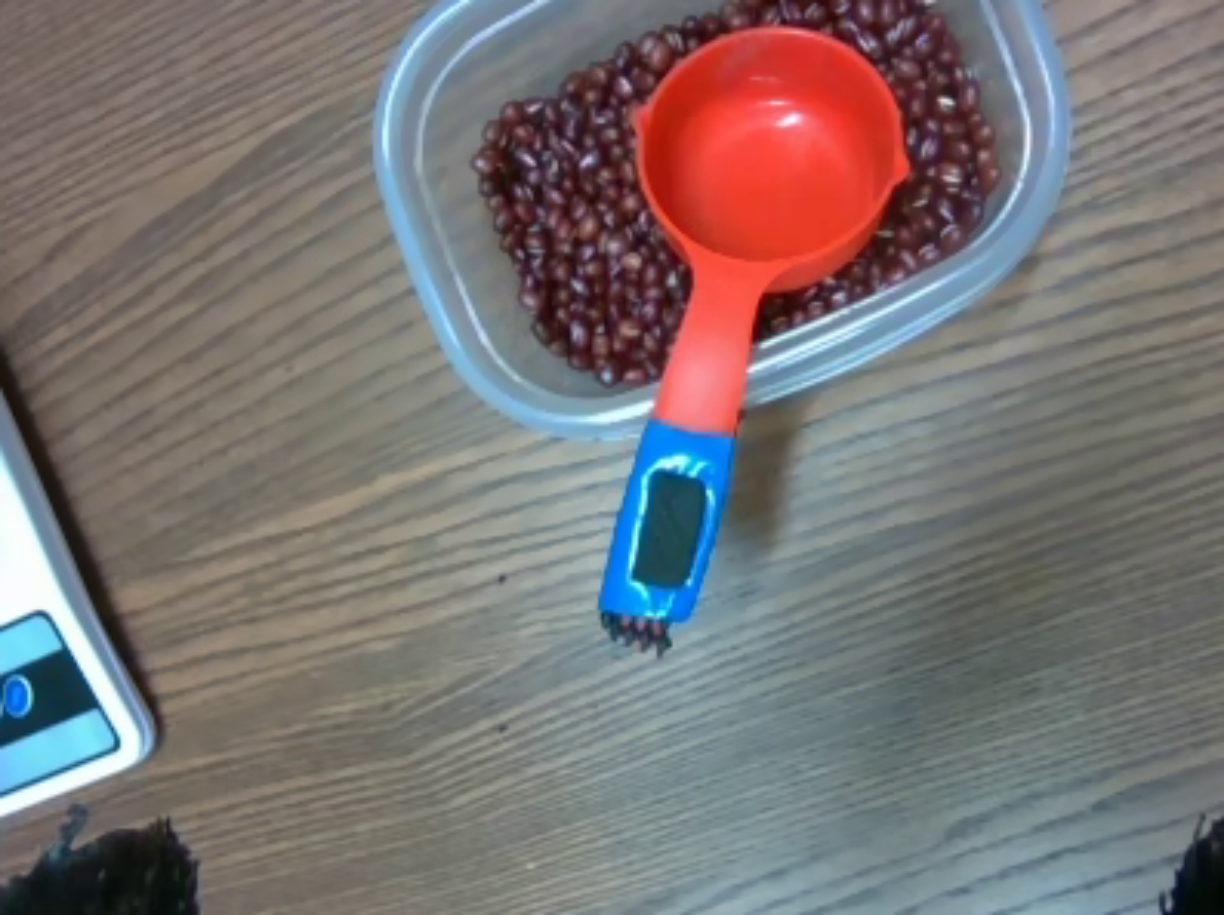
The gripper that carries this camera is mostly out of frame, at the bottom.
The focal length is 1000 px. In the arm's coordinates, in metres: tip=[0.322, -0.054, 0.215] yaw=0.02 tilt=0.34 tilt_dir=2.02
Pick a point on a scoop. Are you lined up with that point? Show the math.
Scoop: at (769, 121)
Spot straight below the gripper: (799, 548)
Gap right in the image ≈ -0.008 m
Gap up in the image ≈ 0.120 m
Image right, in the arm's axes = (cos(yaw), sin(yaw)) = (cos(0.02), sin(0.02)) = (1.000, 0.020)
Image up, in the arm's axes = (-sin(yaw), cos(yaw)) = (-0.020, 1.000)
Move = gap right × image right + gap up × image up = -0.008 × (1.000, 0.020) + 0.120 × (-0.020, 1.000) = (-0.010, 0.120) m
Target = tip + move = (0.322, -0.054) + (-0.010, 0.120) = (0.312, 0.066) m
Length of the move = √((-0.010)² + 0.120²) = 0.120 m
Lined up (within 0.02 m)? 0.120 ≥ 0.02, so no
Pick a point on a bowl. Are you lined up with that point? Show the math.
Bowl: at (528, 20)
Spot straight below the gripper: (799, 548)
Gap right in the image ≈ -0.066 m
Gap up in the image ≈ 0.141 m
Image right, in the arm's axes = (cos(yaw), sin(yaw)) = (cos(0.02), sin(0.02)) = (1.000, 0.020)
Image up, in the arm's axes = (-sin(yaw), cos(yaw)) = (-0.020, 1.000)
Move = gap right × image right + gap up × image up = -0.066 × (1.000, 0.020) + 0.141 × (-0.020, 1.000) = (-0.069, 0.140) m
Target = tip + move = (0.322, -0.054) + (-0.069, 0.140) = (0.253, 0.086) m
Length of the move = √((-0.069)² + 0.140²) = 0.156 m
Lined up (within 0.02 m)? 0.156 ≥ 0.02, so no
